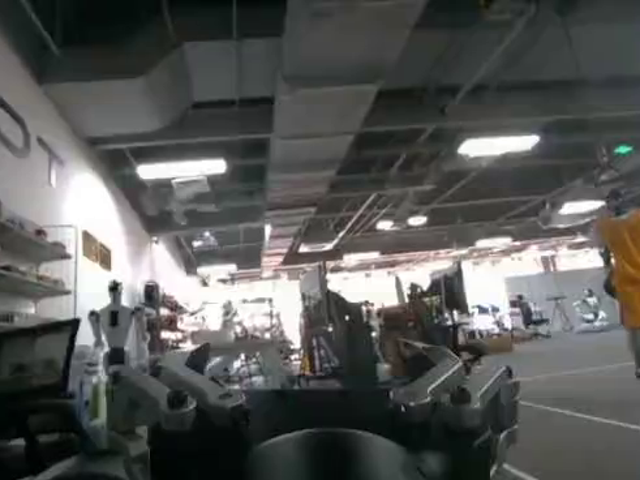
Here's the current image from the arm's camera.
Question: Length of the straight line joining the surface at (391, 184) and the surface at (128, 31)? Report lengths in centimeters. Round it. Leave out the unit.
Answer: 57

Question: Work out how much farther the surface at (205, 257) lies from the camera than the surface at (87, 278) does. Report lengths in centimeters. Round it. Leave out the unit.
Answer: 35

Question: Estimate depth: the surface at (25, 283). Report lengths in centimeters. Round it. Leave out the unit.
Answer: 36

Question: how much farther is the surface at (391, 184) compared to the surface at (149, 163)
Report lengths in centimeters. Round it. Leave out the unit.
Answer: 18

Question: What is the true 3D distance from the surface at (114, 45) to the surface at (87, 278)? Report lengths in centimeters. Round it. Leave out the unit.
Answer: 30

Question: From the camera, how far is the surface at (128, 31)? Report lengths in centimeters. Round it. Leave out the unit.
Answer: 49

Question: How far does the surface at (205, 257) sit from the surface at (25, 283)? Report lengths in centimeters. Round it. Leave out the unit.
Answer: 56

